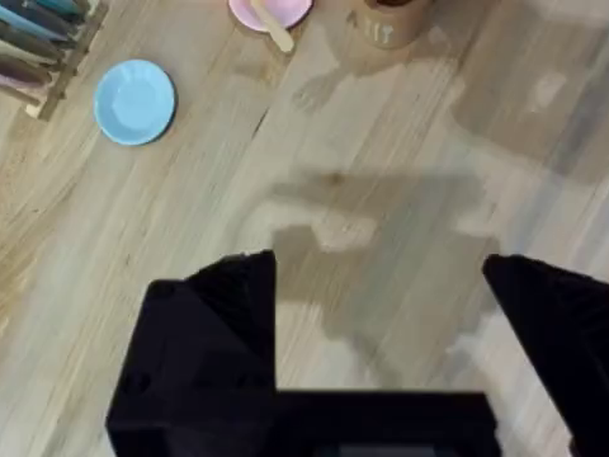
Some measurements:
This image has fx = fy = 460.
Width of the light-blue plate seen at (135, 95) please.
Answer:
I'd put it at 7.7 cm.
